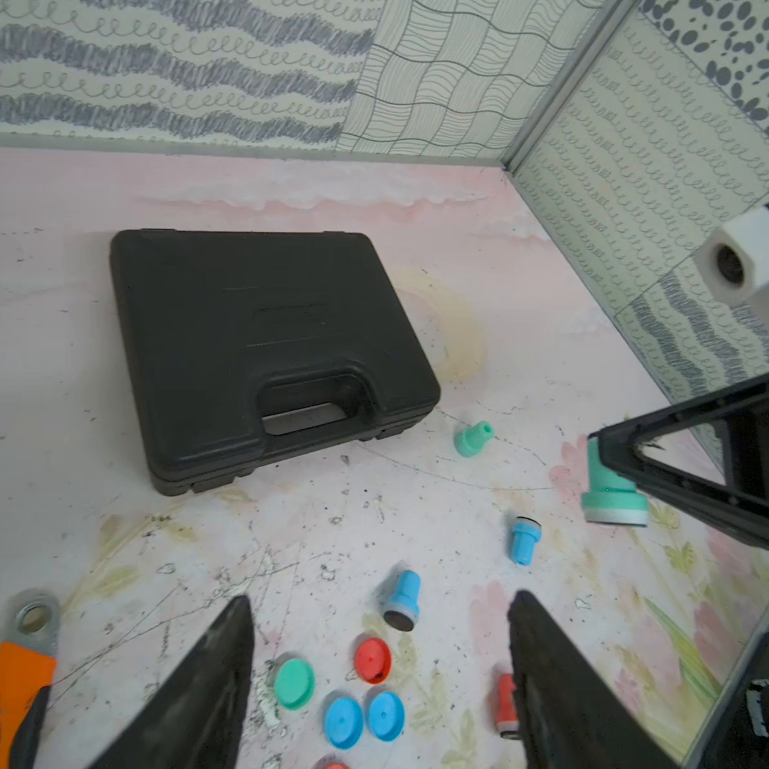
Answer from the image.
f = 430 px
The distance separating the case located at x=255, y=334 from the fingertips is 262 millimetres.
